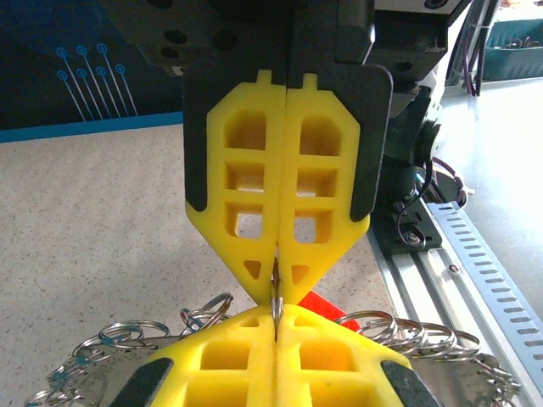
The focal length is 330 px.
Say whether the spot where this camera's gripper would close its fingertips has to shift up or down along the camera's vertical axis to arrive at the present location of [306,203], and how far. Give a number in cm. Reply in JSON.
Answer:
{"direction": "up", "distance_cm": 3.4}

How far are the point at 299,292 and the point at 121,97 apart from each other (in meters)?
0.680

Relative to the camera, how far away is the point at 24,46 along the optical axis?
0.578 meters

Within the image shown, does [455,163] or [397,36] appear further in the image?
[455,163]

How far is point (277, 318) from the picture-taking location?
82 mm

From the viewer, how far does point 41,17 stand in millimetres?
549

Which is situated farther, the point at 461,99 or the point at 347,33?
the point at 461,99

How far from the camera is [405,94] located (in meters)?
0.124

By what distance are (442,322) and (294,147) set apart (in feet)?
1.000

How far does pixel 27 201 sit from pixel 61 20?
0.313 meters

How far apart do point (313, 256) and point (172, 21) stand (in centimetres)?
7.5

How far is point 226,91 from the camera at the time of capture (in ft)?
0.267

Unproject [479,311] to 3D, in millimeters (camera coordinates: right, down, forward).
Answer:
(201, 105, 315)

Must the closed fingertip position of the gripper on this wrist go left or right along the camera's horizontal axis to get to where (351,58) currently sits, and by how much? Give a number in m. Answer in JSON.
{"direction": "right", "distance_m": 0.018}

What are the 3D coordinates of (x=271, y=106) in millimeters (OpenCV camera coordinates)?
(0, -24, 82)

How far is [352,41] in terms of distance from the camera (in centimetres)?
7.8

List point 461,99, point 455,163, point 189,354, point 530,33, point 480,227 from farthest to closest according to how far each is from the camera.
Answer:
point 530,33 → point 461,99 → point 455,163 → point 480,227 → point 189,354

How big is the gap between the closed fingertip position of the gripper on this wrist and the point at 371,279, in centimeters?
28.4

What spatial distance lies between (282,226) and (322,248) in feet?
0.042

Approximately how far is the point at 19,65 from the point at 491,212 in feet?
2.645

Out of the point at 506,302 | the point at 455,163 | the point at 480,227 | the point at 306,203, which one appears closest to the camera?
the point at 306,203

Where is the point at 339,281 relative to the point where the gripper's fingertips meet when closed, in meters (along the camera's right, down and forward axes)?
(0.072, 0.049, 0.261)

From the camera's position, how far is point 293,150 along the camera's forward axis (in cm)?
8.4

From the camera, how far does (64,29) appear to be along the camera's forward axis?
22.18 inches

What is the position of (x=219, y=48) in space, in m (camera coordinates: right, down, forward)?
(-0.013, -0.039, 0.084)

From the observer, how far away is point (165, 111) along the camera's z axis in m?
0.680

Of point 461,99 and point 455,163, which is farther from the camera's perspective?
point 461,99
